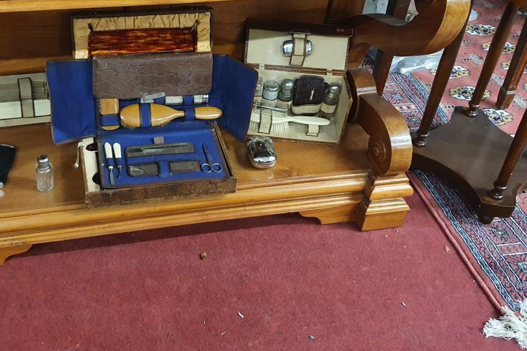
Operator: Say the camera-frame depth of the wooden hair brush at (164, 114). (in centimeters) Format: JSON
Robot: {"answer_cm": 159.9}
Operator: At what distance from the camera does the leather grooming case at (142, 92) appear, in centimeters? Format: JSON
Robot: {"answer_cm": 155.9}
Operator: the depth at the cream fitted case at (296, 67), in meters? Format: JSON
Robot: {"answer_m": 1.655}
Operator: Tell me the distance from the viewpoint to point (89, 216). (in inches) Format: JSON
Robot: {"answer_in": 59.9}
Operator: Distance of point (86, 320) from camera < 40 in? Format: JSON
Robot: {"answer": false}
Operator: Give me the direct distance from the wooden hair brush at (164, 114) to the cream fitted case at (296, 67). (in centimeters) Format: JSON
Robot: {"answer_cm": 26.0}
